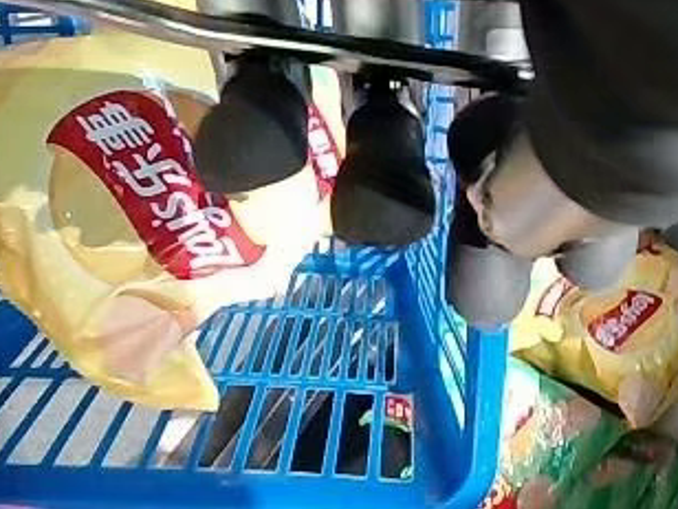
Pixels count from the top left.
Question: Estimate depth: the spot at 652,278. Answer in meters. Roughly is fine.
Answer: 0.68 meters

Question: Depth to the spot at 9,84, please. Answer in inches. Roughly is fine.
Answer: 8 inches

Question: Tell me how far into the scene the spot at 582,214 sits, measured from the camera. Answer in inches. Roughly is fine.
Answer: 4 inches

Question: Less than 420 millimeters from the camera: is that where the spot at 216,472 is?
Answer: yes

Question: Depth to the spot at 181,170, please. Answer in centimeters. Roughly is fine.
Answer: 20 centimeters

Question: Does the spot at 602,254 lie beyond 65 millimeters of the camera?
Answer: yes

